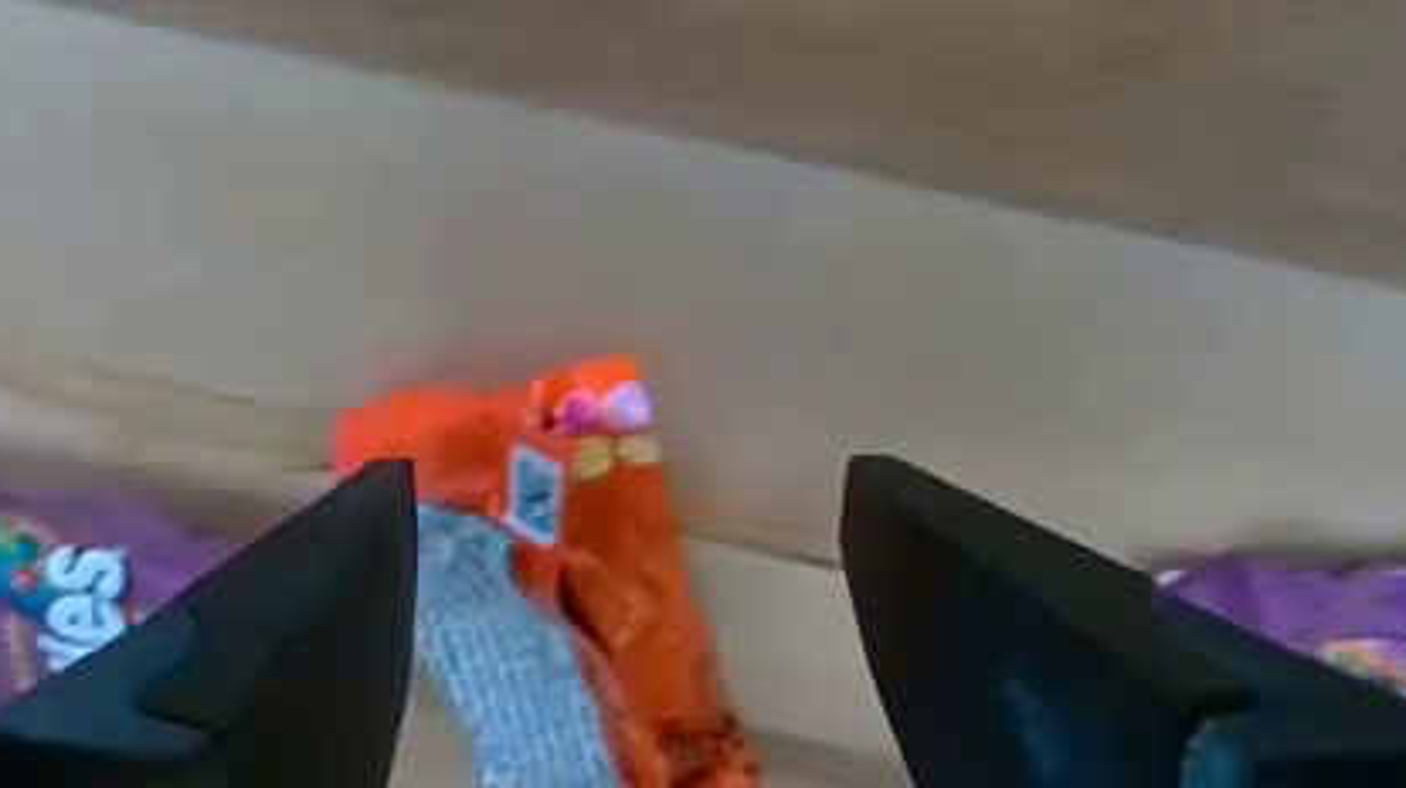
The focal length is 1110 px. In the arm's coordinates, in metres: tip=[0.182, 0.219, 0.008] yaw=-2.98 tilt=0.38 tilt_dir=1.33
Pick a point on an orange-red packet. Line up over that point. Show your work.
Orange-red packet: pixel (555, 619)
Going straight down, the gripper lands at: (672, 393)
Offset right in the picture ≈ -0.010 m
Offset up in the picture ≈ -0.026 m
Picture right, in the arm's axes = (cos(yaw), sin(yaw)) = (cos(-2.98), sin(-2.98)) = (-0.987, -0.161)
Picture up, in the arm's axes = (-sin(yaw), cos(yaw)) = (0.161, -0.987)
Move = offset right × picture right + offset up × picture up = -0.010 × (-0.987, -0.161) + (-0.026) × (0.161, -0.987) = (0.006, 0.027) m
Goal = tip + move = (0.182, 0.219) + (0.006, 0.027) = (0.188, 0.246) m
Length of the move = √(0.006² + 0.027²) = 0.028 m
Already lined up (within 0.02 m)? 0.028 ≥ 0.02, so no
